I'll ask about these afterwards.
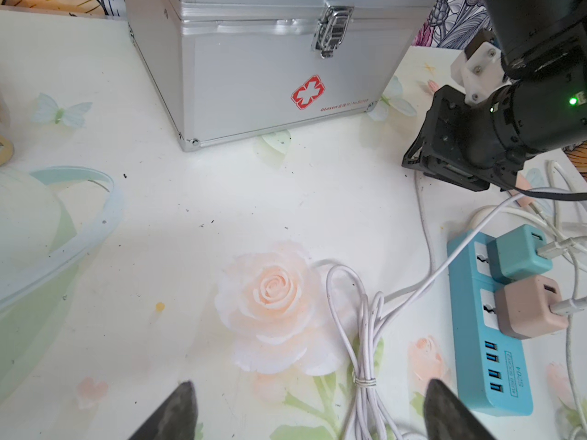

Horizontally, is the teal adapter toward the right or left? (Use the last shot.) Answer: right
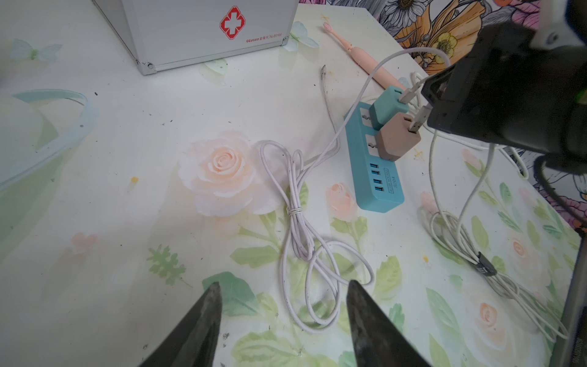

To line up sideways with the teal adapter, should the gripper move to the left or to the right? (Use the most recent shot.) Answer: right
